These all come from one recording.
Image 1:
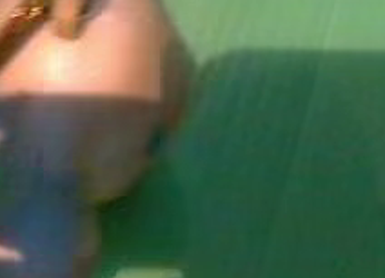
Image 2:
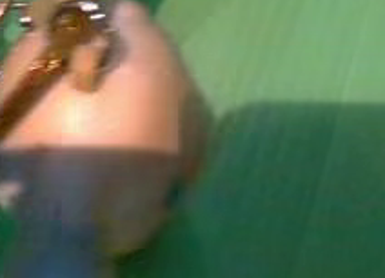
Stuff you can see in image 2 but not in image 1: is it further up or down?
Up.
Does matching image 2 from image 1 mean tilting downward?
No.
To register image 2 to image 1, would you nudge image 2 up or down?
Up.
